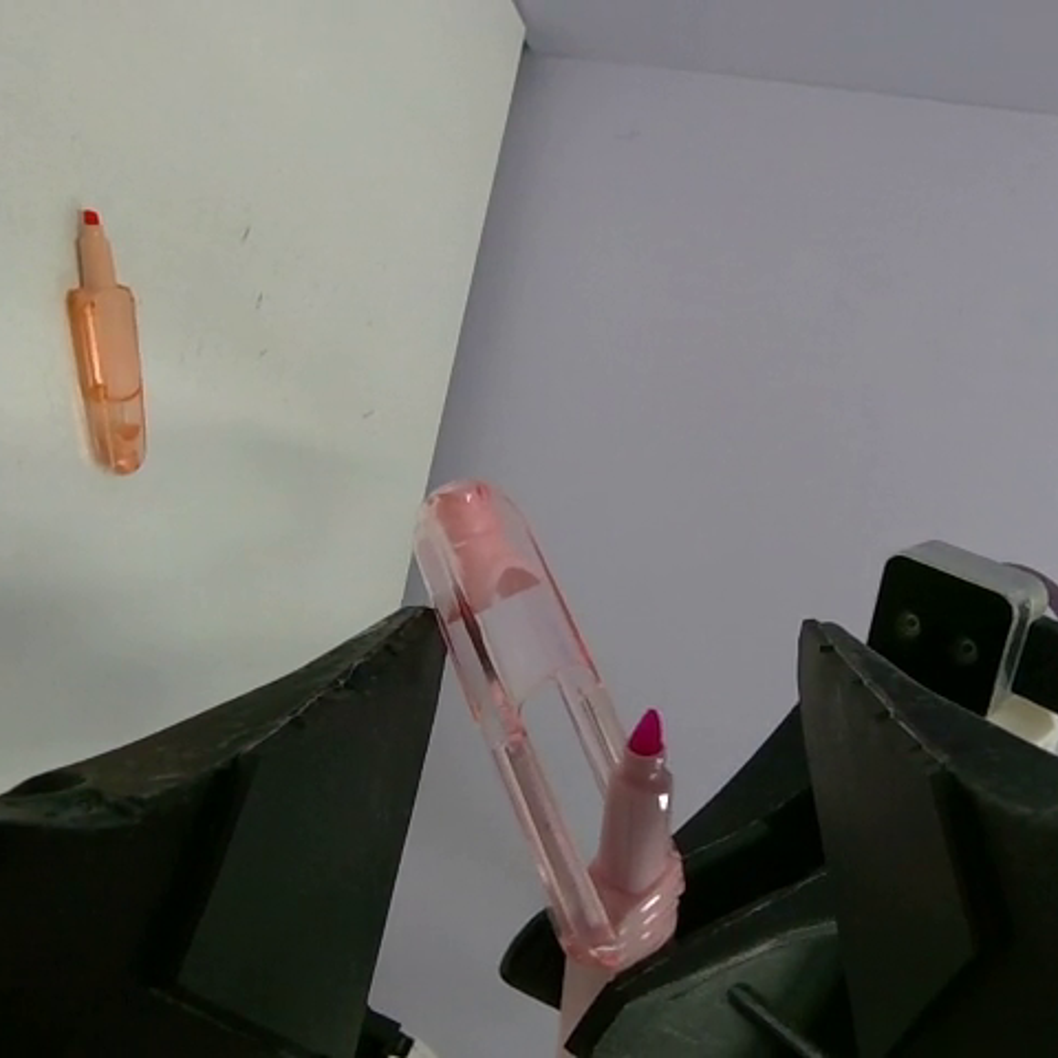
Can u tell how long the orange highlighter seen at (100, 307) is
Give it in cm.
11 centimetres
Which of the orange highlighter seen at (100, 307) and the pink highlighter seen at (514, 644) is at the front, depth-wise?
the pink highlighter
